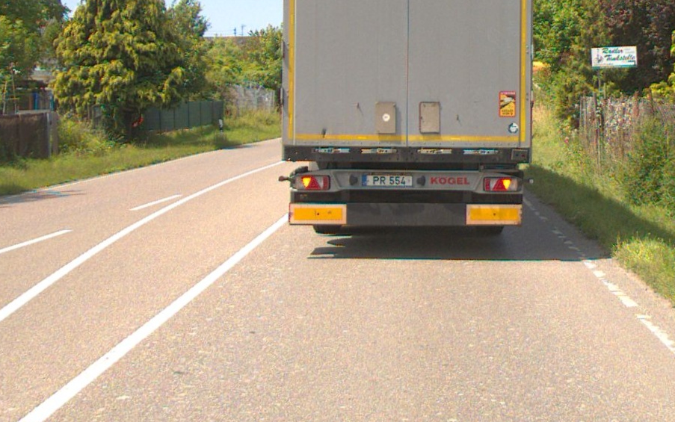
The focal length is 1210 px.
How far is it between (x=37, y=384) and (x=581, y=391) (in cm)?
303

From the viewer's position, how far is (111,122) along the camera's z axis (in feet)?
139

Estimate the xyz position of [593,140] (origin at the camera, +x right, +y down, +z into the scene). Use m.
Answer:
(5.95, -1.54, 27.71)

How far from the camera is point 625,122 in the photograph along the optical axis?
22.8m

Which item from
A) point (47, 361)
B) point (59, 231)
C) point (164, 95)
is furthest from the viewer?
point (164, 95)

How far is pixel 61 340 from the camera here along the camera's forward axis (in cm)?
833

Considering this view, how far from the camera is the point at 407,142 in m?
12.0

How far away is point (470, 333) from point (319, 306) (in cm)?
159

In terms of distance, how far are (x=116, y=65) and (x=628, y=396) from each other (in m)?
37.4

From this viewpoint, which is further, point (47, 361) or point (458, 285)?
point (458, 285)

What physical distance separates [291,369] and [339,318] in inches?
66.3

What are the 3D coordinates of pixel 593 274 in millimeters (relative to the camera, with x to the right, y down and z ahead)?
(2408, 575, 11280)

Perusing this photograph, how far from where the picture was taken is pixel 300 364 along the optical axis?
24.5ft

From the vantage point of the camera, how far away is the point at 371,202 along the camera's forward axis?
13.1 metres

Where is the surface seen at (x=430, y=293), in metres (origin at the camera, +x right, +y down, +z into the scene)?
(0.79, 0.66, 10.17)

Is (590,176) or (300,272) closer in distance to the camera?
(300,272)

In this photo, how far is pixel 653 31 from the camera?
40.9 m

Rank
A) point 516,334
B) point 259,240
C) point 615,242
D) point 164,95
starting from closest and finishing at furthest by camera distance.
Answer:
point 516,334 < point 615,242 < point 259,240 < point 164,95

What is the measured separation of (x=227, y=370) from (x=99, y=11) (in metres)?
37.9

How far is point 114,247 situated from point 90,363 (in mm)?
6201

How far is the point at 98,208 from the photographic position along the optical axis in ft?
63.5

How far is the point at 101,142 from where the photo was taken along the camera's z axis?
3932 cm

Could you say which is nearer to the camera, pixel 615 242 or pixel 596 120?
pixel 615 242
